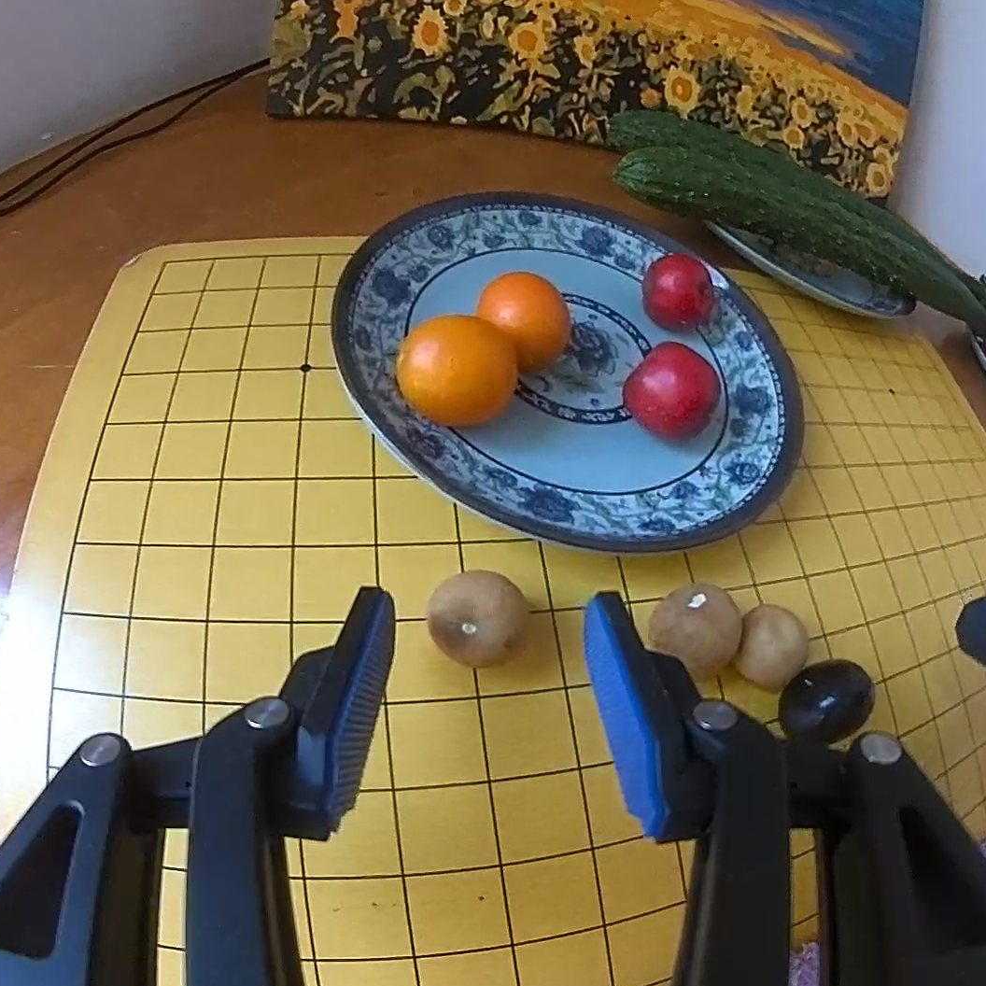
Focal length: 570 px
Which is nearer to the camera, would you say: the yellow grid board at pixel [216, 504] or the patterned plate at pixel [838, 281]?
the yellow grid board

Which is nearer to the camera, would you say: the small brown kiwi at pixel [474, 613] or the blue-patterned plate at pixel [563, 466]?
the small brown kiwi

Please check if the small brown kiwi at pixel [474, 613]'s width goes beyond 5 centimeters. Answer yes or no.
no

